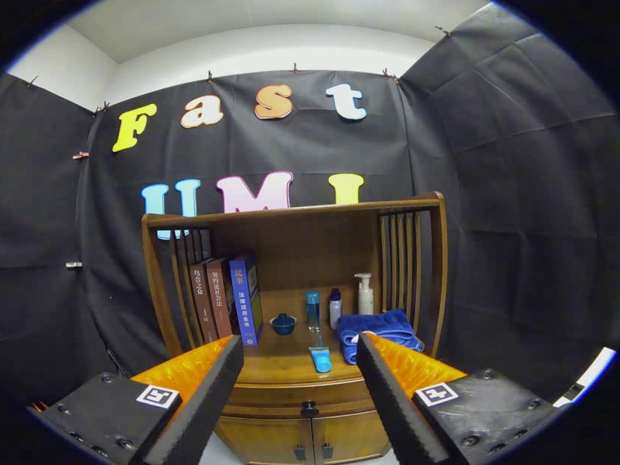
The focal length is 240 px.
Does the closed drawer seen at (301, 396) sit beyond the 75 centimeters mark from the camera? Nope.
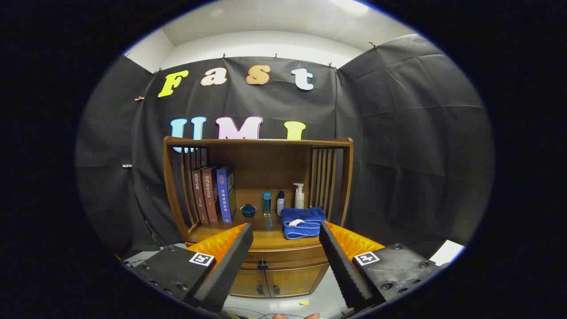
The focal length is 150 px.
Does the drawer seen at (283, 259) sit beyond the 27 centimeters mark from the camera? Yep.
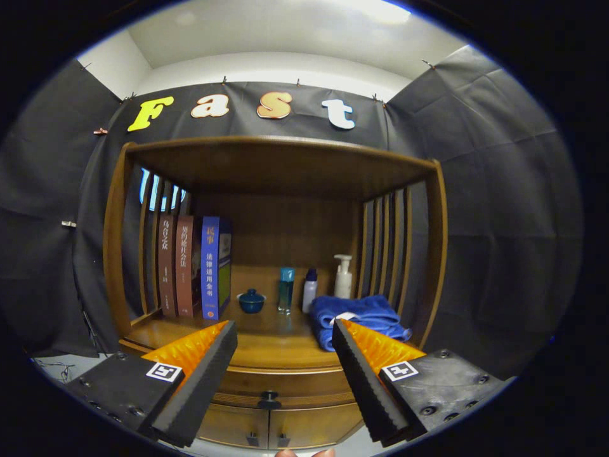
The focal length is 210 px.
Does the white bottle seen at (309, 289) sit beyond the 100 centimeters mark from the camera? Nope.
